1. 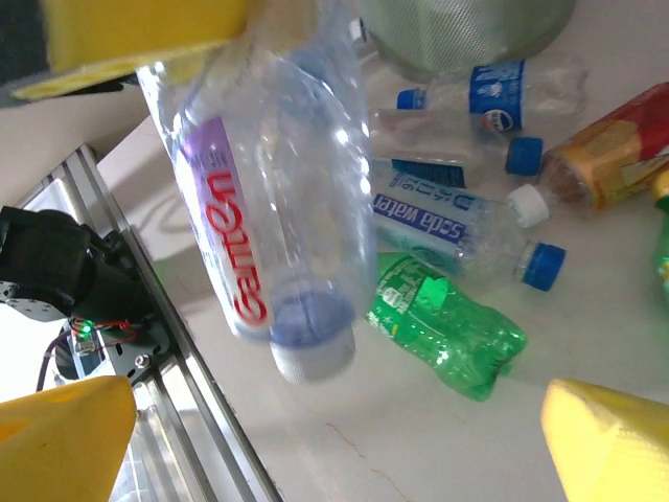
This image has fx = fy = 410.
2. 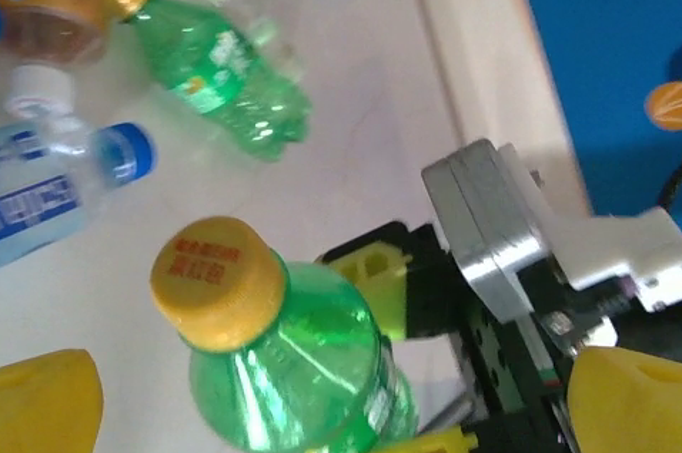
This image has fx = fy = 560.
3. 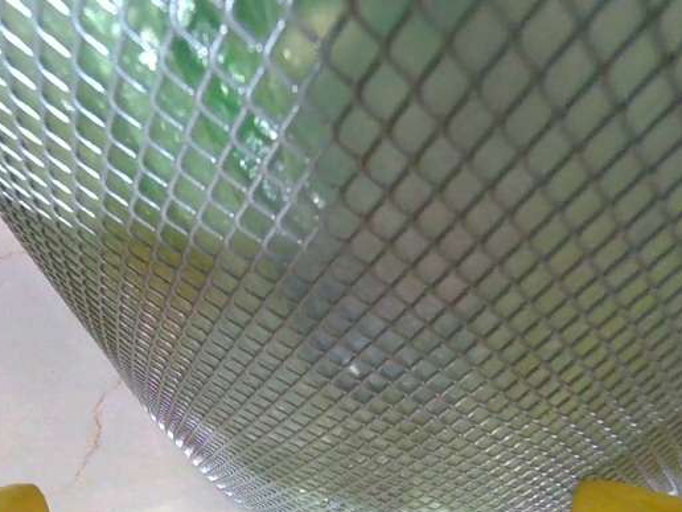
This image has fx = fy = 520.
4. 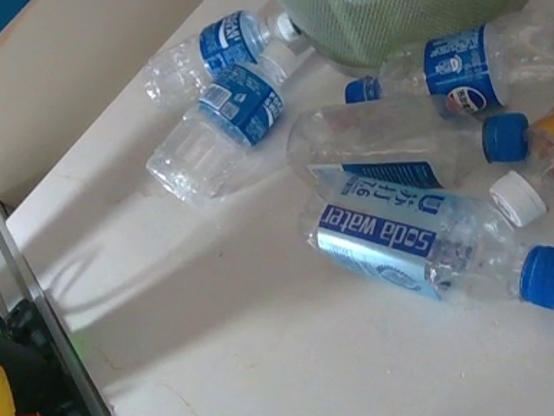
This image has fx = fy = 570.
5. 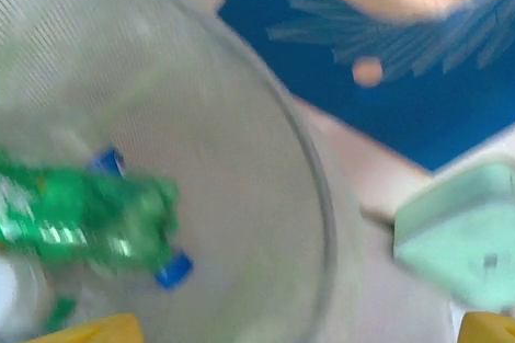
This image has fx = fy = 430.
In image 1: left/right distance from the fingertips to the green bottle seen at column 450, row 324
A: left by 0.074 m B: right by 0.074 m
B
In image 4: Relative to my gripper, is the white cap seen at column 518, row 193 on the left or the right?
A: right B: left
A
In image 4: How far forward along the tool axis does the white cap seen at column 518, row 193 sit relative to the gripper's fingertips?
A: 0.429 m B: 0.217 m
B
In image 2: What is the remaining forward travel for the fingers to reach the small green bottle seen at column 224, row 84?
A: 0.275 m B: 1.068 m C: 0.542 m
A
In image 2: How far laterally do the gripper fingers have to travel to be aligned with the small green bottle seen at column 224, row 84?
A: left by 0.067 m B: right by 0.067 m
A
